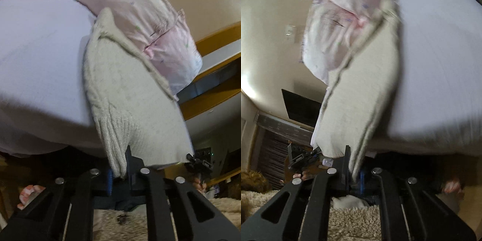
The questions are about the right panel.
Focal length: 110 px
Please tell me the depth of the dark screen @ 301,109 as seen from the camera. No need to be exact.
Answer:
Estimated at 141 cm.
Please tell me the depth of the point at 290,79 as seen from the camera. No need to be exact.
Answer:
Estimated at 107 cm.
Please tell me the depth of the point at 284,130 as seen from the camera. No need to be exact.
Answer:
Estimated at 291 cm.
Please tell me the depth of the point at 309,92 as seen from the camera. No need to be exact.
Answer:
Estimated at 132 cm.
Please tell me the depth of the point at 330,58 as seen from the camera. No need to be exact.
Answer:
Estimated at 53 cm.
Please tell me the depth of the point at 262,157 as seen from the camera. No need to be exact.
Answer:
Estimated at 320 cm.
